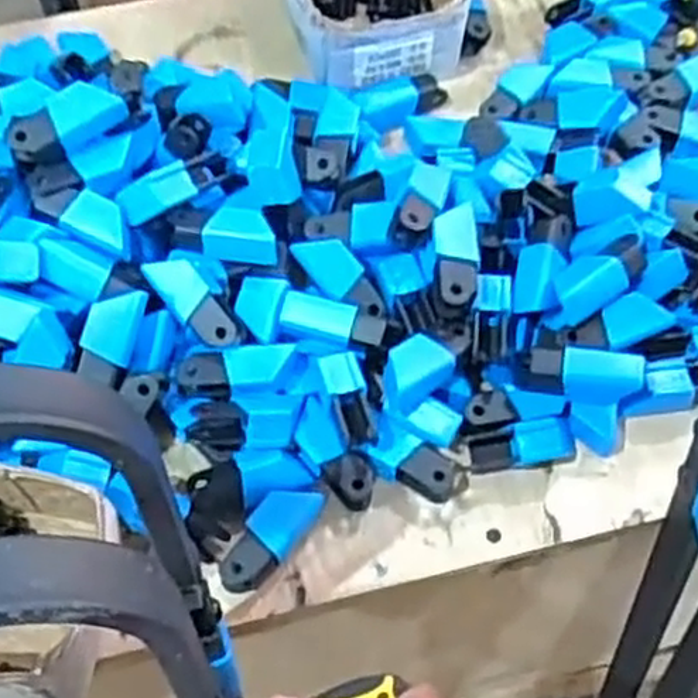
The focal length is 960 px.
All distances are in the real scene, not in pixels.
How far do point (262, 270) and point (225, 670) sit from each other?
31.3cm

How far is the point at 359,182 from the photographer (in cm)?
78.5

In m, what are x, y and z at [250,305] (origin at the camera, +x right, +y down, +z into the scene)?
(-0.072, -0.032, 0.708)

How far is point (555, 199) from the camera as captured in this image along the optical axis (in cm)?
77.8

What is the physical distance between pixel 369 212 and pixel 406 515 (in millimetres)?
235

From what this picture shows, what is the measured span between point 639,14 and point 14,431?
0.775 meters

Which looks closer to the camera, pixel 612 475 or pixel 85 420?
pixel 85 420

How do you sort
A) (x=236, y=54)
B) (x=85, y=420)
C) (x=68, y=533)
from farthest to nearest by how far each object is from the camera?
(x=236, y=54)
(x=68, y=533)
(x=85, y=420)

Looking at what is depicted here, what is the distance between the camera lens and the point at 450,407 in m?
0.708

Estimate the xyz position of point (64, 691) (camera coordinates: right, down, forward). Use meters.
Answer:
(-0.173, 0.208, 0.570)

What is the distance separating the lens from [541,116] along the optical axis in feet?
2.834

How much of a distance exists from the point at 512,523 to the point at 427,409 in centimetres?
10.0

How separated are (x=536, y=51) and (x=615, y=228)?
0.280 metres

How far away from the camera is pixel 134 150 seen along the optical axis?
0.760 meters

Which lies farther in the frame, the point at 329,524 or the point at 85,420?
the point at 329,524

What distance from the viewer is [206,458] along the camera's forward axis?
2.242 ft

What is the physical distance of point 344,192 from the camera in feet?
2.590

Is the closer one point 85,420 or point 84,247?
point 85,420

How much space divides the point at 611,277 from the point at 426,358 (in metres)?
0.151

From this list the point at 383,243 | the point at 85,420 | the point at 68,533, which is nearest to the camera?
the point at 85,420

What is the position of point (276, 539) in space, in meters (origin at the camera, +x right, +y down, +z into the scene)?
(-0.049, 0.128, 0.641)

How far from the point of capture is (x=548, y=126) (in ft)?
2.799

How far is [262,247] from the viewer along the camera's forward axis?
2.344 ft
